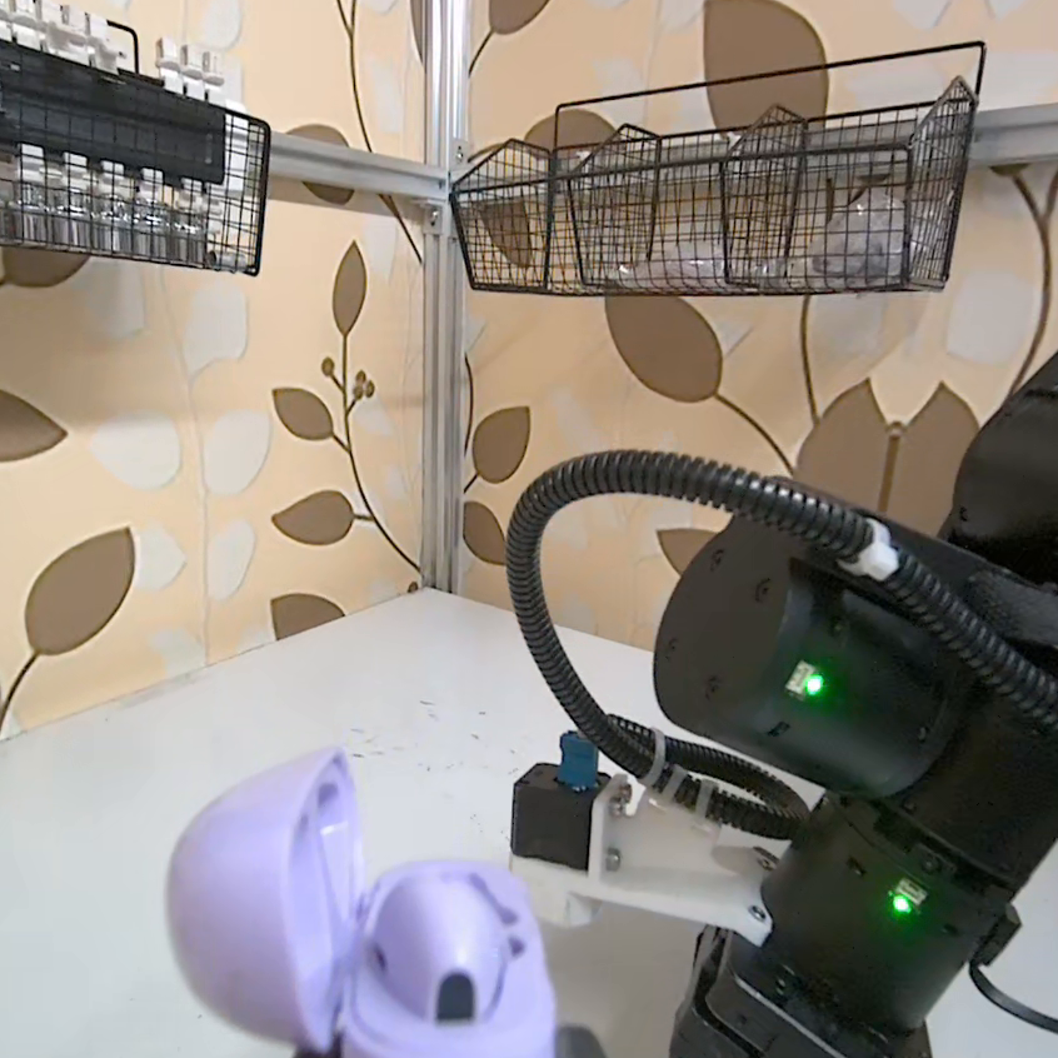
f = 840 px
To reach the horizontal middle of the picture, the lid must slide right.
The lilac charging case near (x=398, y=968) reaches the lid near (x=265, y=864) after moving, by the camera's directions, 1.3 centimetres to the left, 0.9 centimetres up and 0.2 centimetres forward.
